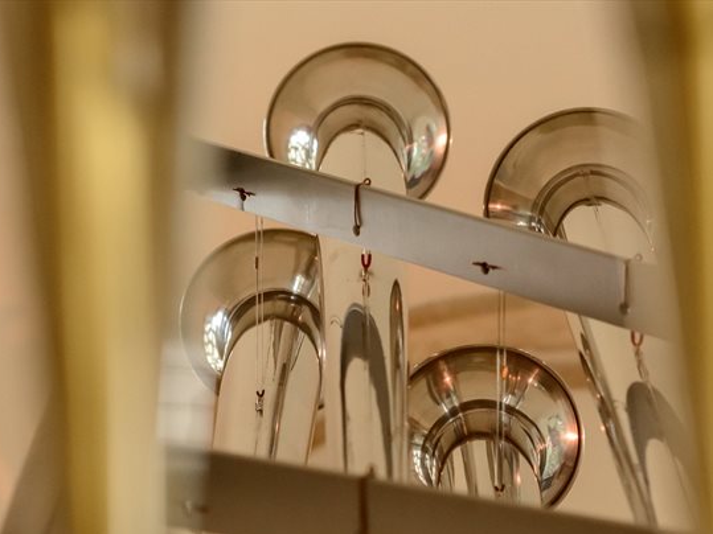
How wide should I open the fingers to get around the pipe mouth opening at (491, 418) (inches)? I'd say 3.8 inches.
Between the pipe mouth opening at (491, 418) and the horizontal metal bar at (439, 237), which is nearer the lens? The closer one is the horizontal metal bar.
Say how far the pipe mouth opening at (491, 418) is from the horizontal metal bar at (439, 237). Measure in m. Approximately 0.394 meters.
